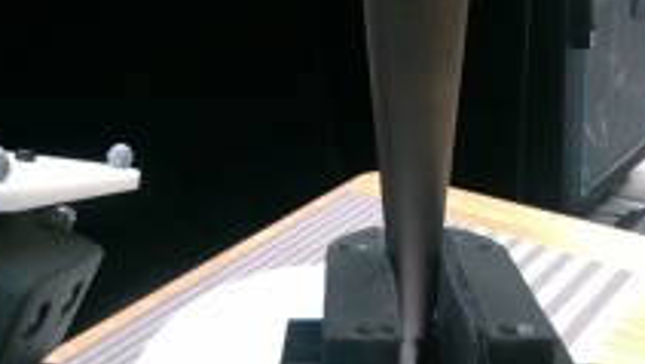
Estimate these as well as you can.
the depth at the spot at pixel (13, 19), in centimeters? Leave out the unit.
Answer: 106.0
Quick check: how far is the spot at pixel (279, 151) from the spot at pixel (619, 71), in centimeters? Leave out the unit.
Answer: 91.4
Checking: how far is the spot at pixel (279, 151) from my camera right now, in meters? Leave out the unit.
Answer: 1.504
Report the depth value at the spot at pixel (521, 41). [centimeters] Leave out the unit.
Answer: 137.8
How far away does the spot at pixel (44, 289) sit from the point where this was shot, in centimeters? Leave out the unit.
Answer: 13.5
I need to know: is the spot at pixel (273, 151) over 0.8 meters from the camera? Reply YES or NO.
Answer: YES.
